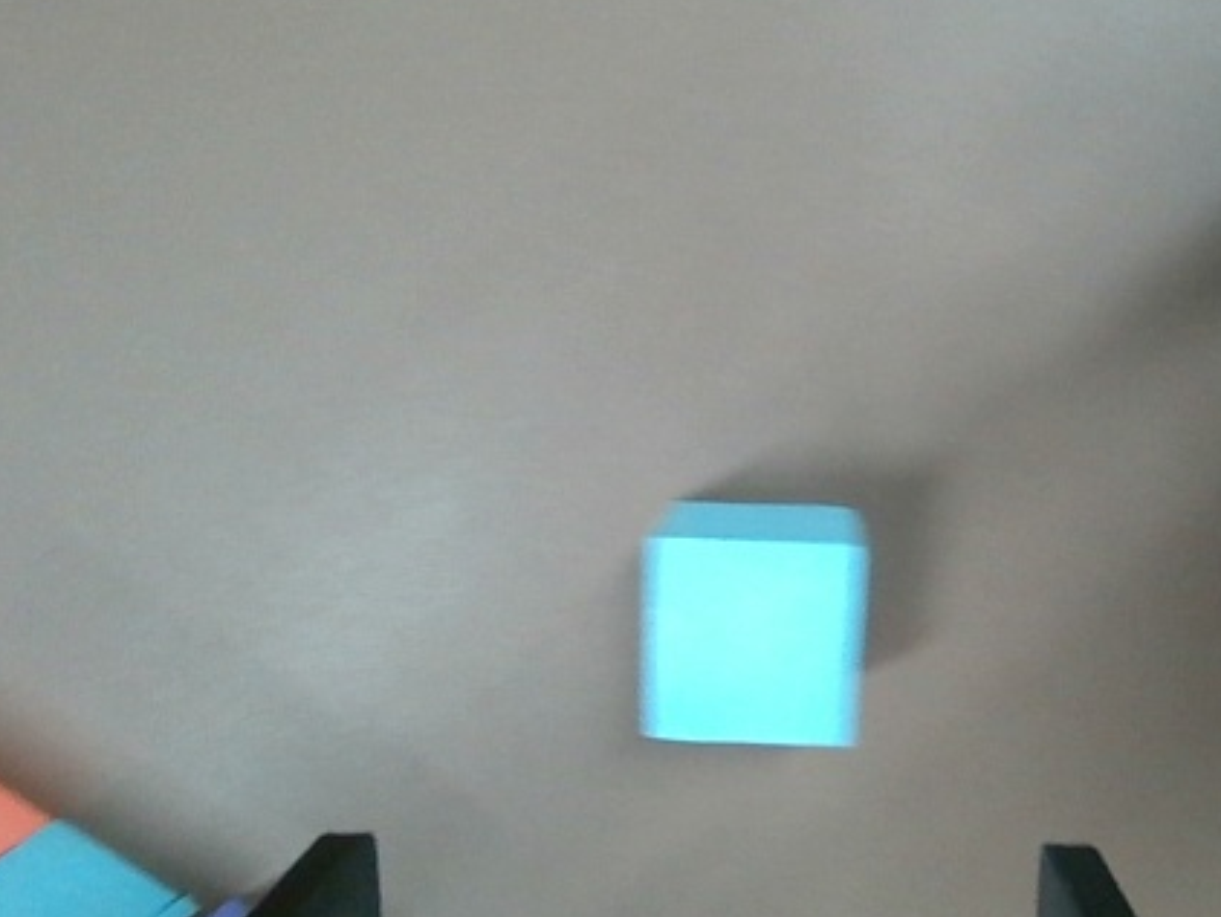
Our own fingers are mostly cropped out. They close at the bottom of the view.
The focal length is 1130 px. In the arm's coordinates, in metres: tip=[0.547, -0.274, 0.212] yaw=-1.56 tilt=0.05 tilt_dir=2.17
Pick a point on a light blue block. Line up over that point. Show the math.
Light blue block: at (756, 588)
Going straight down, the gripper lands at: (770, 629)
Offset right in the image ≈ -0.004 m
Offset up in the image ≈ 0.012 m
Image right, in the arm's axes = (cos(yaw), sin(yaw)) = (cos(-1.56), sin(-1.56)) = (0.011, -1.000)
Image up, in the arm's axes = (-sin(yaw), cos(yaw)) = (1.000, 0.011)
Move = offset right * image right + offset up * image up = -0.004 * (0.011, -1.000) + 0.012 * (1.000, 0.011) = (0.012, 0.004) m
Goal = tip + move = (0.547, -0.274) + (0.012, 0.004) = (0.559, -0.270) m
Distance to move = sqrt(0.012^2 + 0.004^2) = 0.013 m
Already lined up (within 0.02 m)? 0.013 < 0.02, so yes
